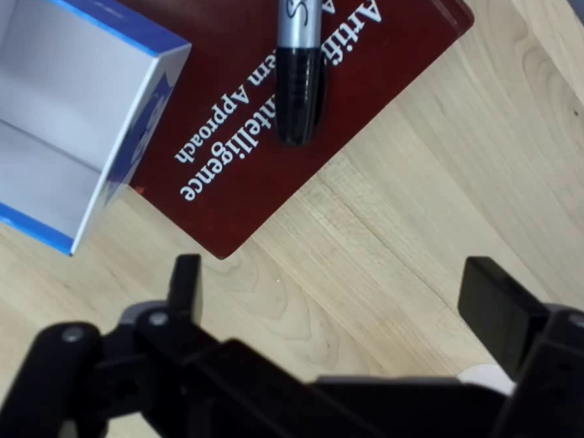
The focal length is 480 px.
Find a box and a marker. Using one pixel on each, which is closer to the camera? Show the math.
Box: pixel (69, 84), depth ≈ 26.1 cm
Marker: pixel (299, 71), depth ≈ 23.7 cm
Comparison: 23.7 < 26.1
Answer: marker
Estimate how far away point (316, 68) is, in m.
0.239
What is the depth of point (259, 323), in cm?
36.1
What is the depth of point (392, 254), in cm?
33.8
